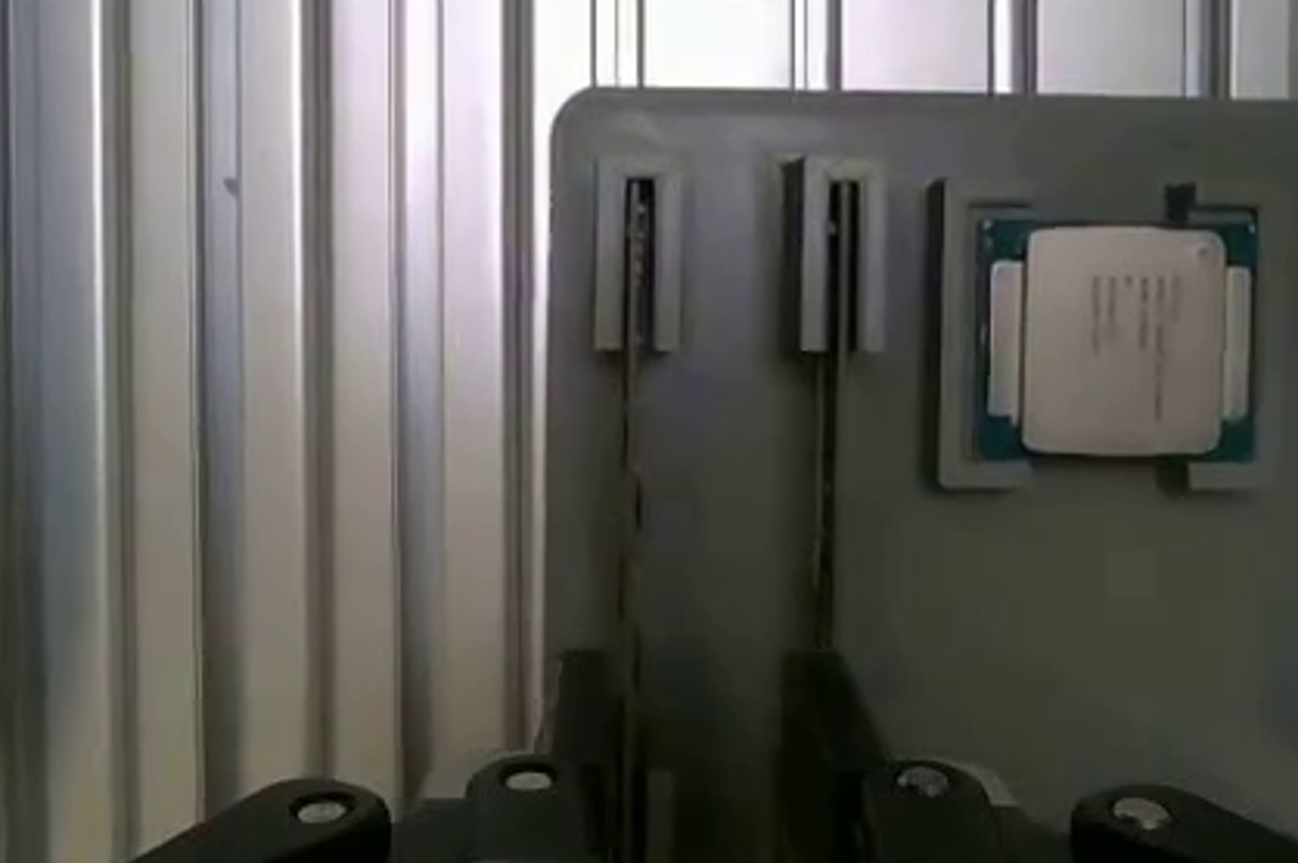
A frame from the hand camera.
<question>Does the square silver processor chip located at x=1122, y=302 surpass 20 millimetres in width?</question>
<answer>Yes.</answer>
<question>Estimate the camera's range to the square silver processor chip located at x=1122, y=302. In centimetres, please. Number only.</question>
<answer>22.4</answer>
